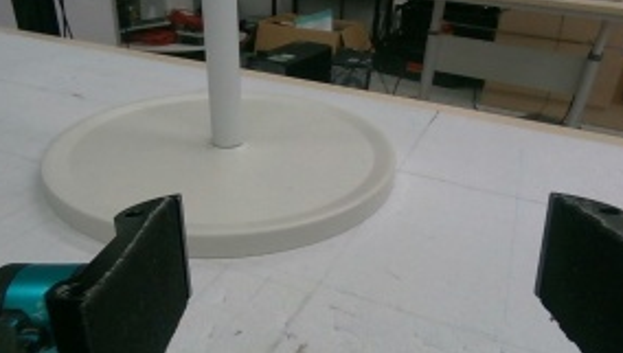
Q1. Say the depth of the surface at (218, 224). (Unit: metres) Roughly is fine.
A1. about 0.22 metres

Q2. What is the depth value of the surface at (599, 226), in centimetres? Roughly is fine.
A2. about 8 centimetres

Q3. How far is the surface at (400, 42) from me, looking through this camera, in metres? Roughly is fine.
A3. about 2.75 metres

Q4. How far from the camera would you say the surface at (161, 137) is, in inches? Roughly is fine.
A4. about 12 inches

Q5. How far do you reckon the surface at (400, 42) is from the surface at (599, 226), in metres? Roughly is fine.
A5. about 2.81 metres

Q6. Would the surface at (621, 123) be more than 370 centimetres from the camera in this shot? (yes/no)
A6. no

